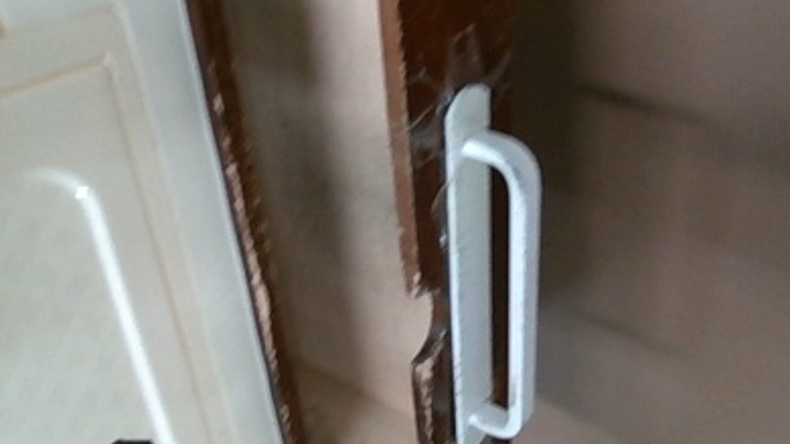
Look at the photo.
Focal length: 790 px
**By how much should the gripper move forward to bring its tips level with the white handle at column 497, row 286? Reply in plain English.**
The axial distance from the jaws to the white handle at column 497, row 286 is 216 mm.

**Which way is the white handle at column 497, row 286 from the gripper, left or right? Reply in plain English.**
From the hand's current position, the white handle at column 497, row 286 is to the right.

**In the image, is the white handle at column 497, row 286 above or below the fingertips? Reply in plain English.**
In the image, the white handle at column 497, row 286 is above the fingertips.

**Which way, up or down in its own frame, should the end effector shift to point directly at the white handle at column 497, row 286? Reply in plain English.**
To aim directly at the white handle at column 497, row 286, the end effector must shift, in its own frame, down.

